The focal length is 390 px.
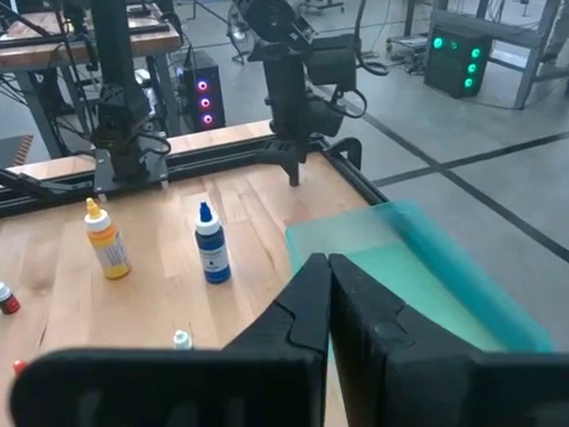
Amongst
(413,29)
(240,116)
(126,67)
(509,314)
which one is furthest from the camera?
(413,29)

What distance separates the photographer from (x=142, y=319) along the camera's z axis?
0.46m

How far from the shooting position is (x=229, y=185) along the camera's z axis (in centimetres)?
70.2

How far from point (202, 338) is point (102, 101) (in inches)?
15.68

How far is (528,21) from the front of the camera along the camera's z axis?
10.844 ft

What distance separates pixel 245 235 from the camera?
22.98 inches

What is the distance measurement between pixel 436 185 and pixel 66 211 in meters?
2.08

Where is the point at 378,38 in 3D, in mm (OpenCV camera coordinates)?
(1193, -2210, 4798)

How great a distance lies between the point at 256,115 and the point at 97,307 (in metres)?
2.94

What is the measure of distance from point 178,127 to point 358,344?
241.2 centimetres

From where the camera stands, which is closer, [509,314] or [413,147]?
[509,314]

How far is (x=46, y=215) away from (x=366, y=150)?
2323mm

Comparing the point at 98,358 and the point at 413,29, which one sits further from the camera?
the point at 413,29

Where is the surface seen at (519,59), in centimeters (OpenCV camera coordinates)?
(219.1, -142.9, 348.9)

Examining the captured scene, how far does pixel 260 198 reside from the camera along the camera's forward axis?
66.2 cm

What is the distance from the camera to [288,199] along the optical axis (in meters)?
0.66

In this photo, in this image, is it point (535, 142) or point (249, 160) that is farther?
point (535, 142)

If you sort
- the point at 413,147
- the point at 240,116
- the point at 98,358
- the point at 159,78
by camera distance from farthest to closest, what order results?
1. the point at 240,116
2. the point at 413,147
3. the point at 159,78
4. the point at 98,358

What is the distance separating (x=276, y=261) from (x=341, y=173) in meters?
0.25

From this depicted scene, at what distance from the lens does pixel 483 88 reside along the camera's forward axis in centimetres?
355.5

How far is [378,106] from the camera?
3.35 meters

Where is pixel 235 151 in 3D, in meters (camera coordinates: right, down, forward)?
(-0.099, -0.126, 0.778)

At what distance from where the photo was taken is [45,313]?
477 mm
